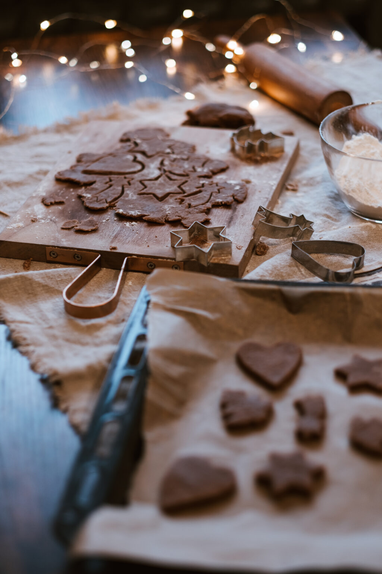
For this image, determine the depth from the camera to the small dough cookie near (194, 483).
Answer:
704 millimeters
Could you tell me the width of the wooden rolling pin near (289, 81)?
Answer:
72 millimeters
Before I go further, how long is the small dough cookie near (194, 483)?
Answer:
66 millimeters
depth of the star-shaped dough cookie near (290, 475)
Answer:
706 millimeters
